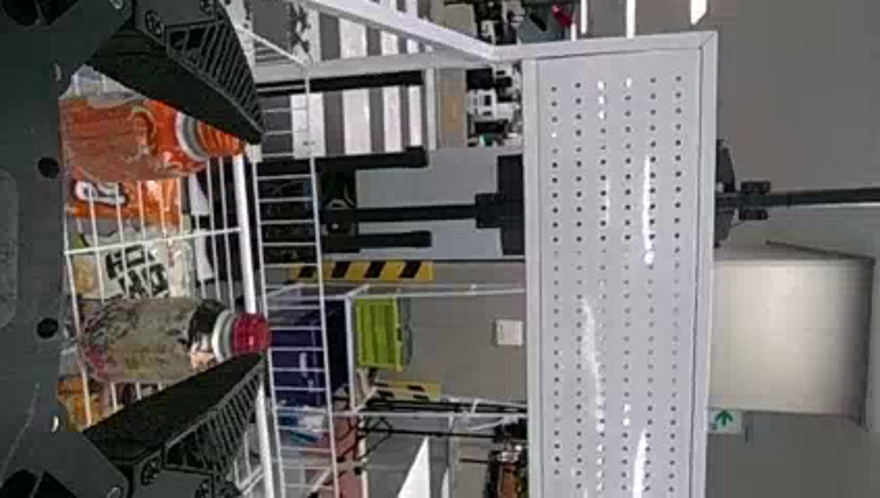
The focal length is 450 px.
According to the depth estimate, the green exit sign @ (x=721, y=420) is two hundred eighty-four centimetres from the camera.
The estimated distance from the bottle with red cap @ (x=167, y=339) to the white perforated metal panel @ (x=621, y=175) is forty-four centimetres.
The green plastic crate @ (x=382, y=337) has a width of twenty-two centimetres.
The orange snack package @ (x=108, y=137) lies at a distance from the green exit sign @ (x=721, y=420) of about three hundred forty-five centimetres.
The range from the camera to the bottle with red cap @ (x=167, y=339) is thirty-two centimetres.
